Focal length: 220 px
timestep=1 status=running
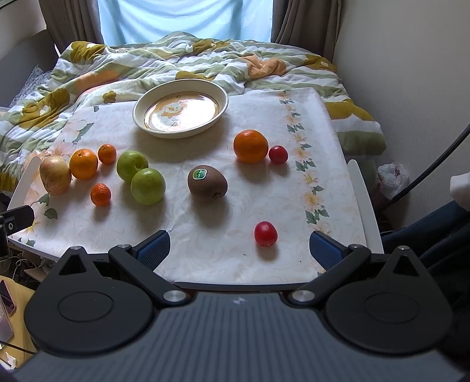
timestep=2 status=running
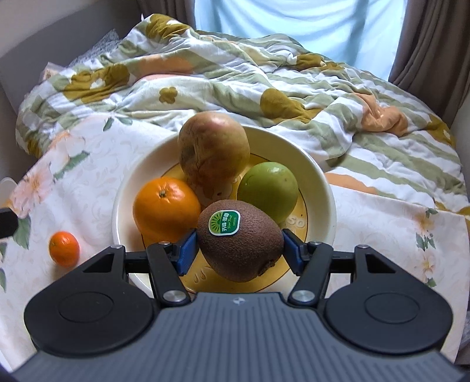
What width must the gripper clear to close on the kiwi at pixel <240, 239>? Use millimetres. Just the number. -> 45
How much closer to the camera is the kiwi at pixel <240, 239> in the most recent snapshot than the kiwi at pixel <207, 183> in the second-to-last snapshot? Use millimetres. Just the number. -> 178
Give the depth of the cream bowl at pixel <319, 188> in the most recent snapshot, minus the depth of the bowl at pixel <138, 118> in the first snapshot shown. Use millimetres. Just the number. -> -201
